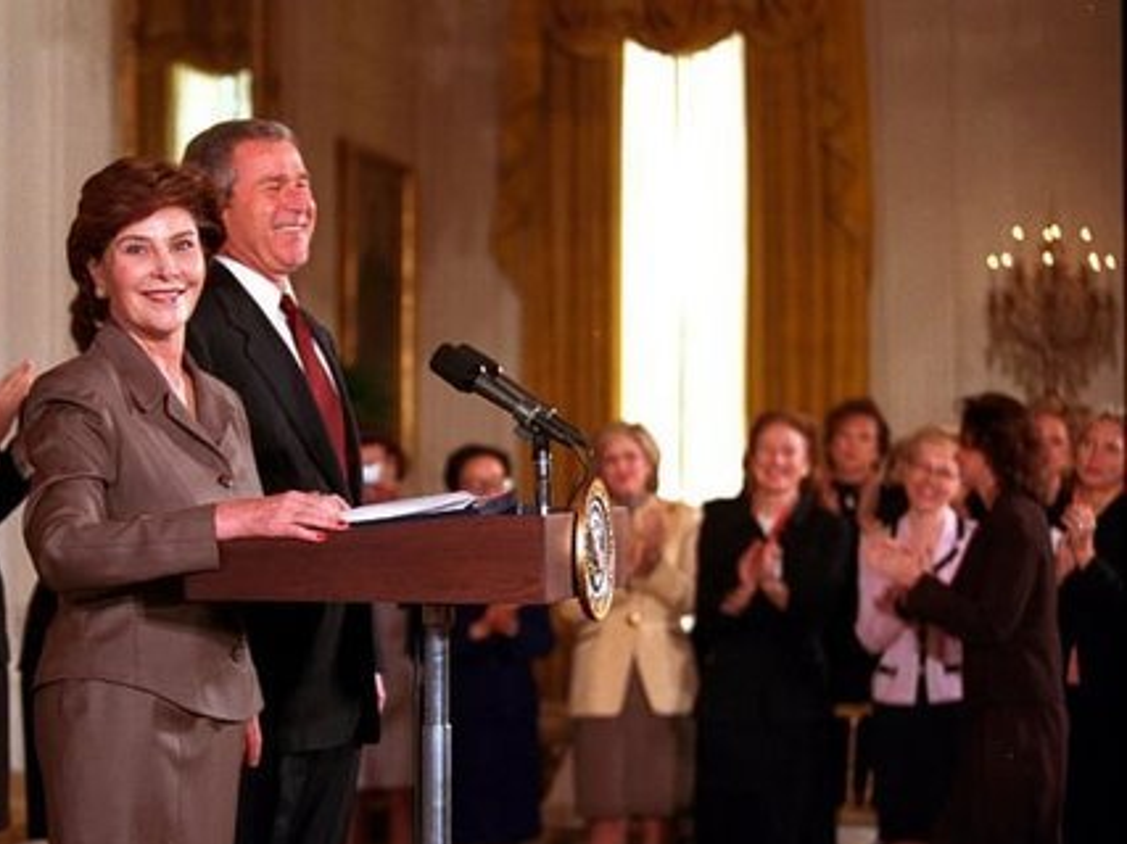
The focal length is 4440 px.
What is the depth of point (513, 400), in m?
6.74
